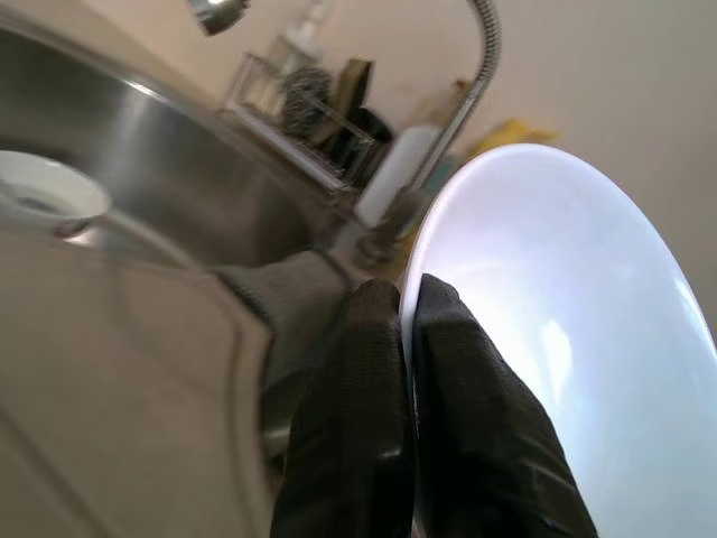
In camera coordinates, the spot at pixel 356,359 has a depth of 6.5 cm.
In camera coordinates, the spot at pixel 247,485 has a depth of 15.1 cm.
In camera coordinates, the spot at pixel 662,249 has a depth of 14.9 cm.
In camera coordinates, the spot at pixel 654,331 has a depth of 15.7 cm.
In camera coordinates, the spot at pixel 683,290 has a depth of 15.3 cm.
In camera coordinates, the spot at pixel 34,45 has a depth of 43.4 cm.
